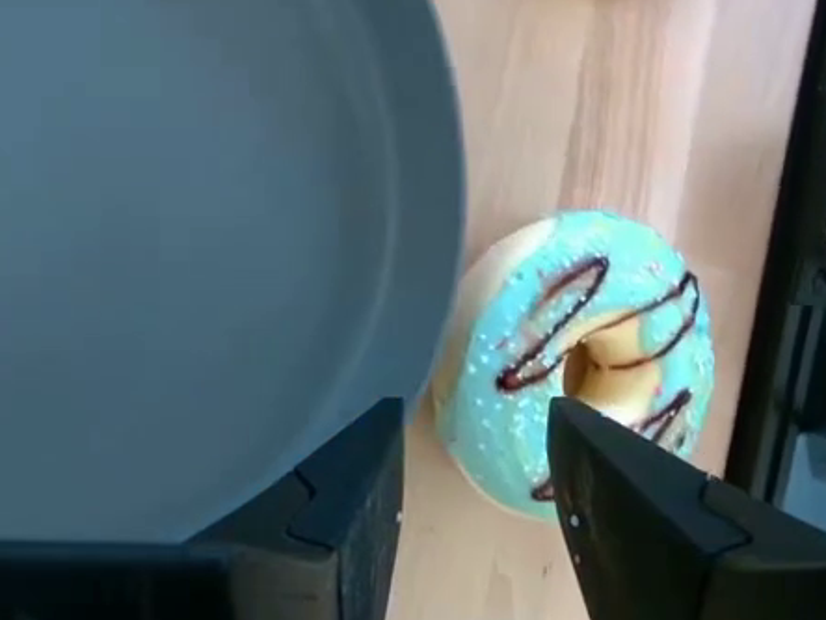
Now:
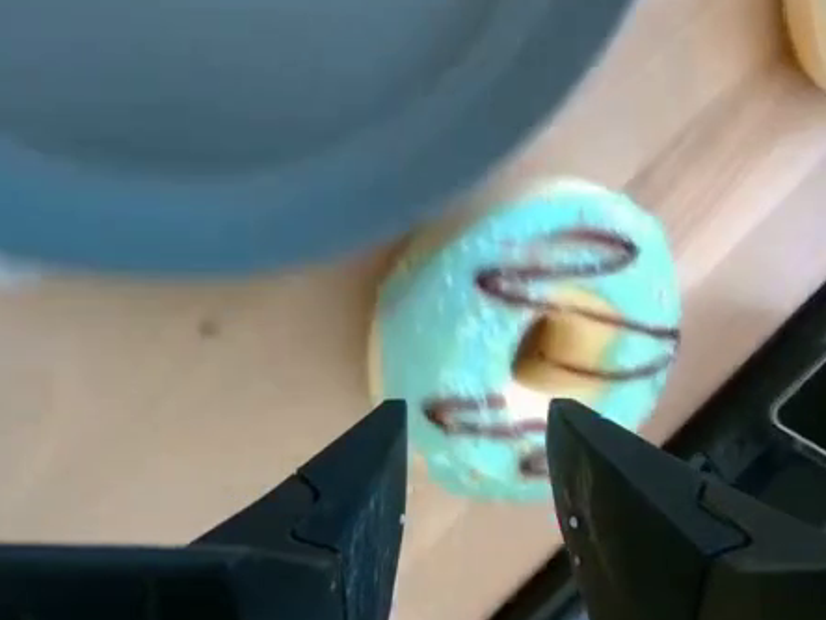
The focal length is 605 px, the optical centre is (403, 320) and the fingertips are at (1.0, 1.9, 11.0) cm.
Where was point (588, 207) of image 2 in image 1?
[542, 260]
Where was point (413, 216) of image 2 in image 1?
[427, 373]
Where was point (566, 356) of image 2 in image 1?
[615, 358]
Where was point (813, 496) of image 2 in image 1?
out of view
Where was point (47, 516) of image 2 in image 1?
out of view
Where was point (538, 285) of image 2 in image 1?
[547, 351]
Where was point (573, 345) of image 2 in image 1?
[614, 348]
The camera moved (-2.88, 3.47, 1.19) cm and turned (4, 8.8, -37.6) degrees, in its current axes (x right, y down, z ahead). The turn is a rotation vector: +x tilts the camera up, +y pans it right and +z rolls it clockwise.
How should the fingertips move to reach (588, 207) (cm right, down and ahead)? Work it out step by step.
Same point in image 1: (542, 260)
Lens distortion: small
Corrected for the turn = (542, 260) rotated by (-4, -8.8, 37.6) degrees = (447, 366)
Shift in y = 366 - 207 = 159 px
Pixels from centre = 366 - 320 = 46 px
Depth = (focal length * move down - pixels from centre * move ahead) / shift = (605 * 3.47 - 46 * 1.19) / 159 = (2099.35 - 54.74) / 159 = 2044.61 / 159 = 12.9 cm
Right of the camera = (x - centre x) * depth / focal length = (588 - 403) * 12.9 / 605 = 3.9 cm
Down from the camera = (y - centre y) * depth / focal length = (207 - 320) * 12.9 / 605 = -2.4 cm
Offset = (right, down, depth) - fingertips = (3.9, -2.4, 12.9) - (1.0, 1.9, 11.0) = (2.9, -4.3, 1.9) cm
Between the fingers? no
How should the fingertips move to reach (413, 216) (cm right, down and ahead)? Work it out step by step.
Same point in image 1: (427, 373)
Lens distortion: small
Corrected for the turn = (427, 373) rotated by (-4, -8.8, 37.6) degrees = (288, 388)
Shift in y = 388 - 216 = 172 px
Pixels from centre = 388 - 320 = 68 px
Depth = (focal length * move down - pixels from centre * move ahead) / shift = (605 * 3.47 - 68 * 1.19) / 172 = (2099.35 - 80.92) / 172 = 2018.43 / 172 = 11.7 cm
Right of the camera = (x - centre x) * depth / focal length = (413 - 403) * 11.7 / 605 = 0.2 cm
Down from the camera = (y - centre y) * depth / focal length = (216 - 320) * 11.7 / 605 = -2.0 cm
Offset = (right, down, depth) - fingertips = (0.2, -2.0, 11.7) - (1.0, 1.9, 11.0) = (-0.8, -3.9, 0.7) cm
Between the fingers? no
